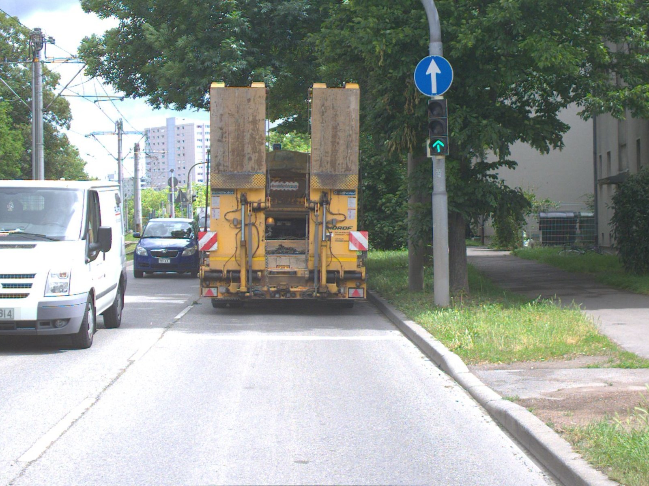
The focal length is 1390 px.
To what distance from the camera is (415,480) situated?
831 centimetres

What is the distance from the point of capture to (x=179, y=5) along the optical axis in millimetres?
28924

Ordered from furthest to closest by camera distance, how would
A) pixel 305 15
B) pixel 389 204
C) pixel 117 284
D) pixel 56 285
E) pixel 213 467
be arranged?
pixel 389 204 > pixel 305 15 > pixel 117 284 > pixel 56 285 > pixel 213 467

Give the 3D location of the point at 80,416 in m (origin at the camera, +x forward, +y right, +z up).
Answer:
(10.59, -1.86, -1.32)

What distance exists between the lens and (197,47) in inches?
1085

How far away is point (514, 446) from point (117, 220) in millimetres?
8973

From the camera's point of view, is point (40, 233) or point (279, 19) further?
point (279, 19)

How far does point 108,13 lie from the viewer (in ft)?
98.5

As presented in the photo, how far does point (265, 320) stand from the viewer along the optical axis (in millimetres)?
19938

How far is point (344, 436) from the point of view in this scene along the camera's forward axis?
978cm

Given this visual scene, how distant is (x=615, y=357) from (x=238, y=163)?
7.67 m

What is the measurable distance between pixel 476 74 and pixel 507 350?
7428mm

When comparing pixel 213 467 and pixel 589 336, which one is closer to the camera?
pixel 213 467

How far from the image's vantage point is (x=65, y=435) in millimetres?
9656

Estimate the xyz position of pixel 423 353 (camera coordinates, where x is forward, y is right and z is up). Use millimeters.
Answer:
(15654, 1114, -1236)

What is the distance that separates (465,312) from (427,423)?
809 centimetres

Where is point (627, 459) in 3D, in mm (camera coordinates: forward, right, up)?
(7750, 1680, -1195)

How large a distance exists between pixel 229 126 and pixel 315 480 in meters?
12.6

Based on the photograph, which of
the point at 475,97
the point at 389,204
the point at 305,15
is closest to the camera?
the point at 475,97

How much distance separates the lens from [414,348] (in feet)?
53.2

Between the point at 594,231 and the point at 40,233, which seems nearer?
the point at 40,233

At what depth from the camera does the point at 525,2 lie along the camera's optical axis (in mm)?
19419

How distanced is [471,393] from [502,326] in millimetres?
4632
